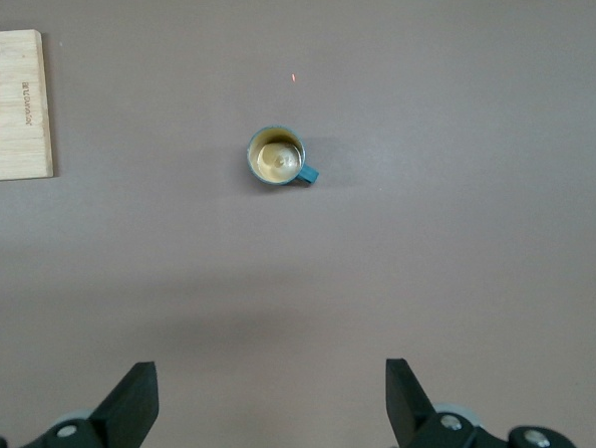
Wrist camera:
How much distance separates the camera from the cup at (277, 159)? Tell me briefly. About 63.3cm from the camera.
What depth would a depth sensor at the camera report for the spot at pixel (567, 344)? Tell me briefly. 64.2cm, roughly.
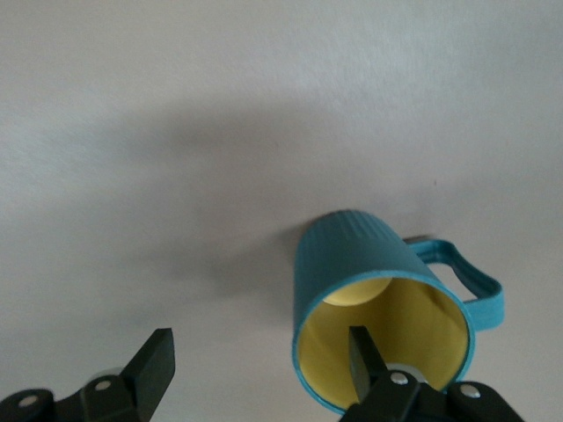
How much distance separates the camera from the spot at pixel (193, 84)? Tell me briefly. About 21.0cm from the camera.
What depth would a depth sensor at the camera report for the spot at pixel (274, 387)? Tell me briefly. 28.0cm, roughly.
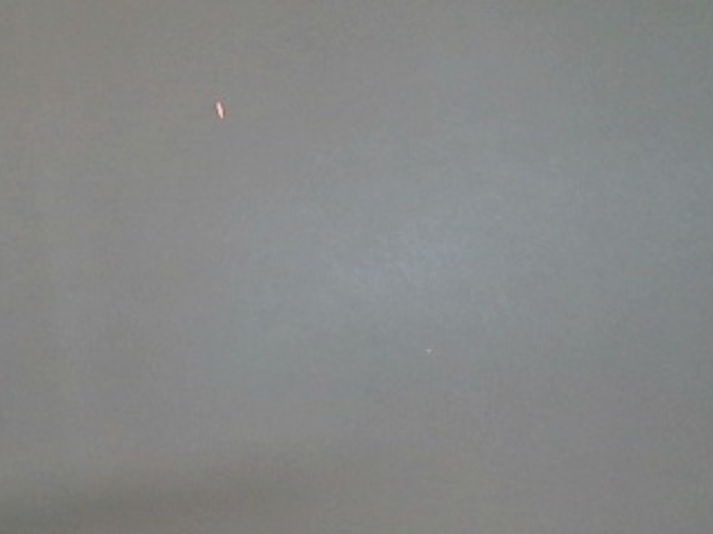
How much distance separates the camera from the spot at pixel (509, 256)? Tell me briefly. About 64.6cm from the camera.
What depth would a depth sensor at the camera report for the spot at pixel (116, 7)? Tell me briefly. 64.4cm, roughly.
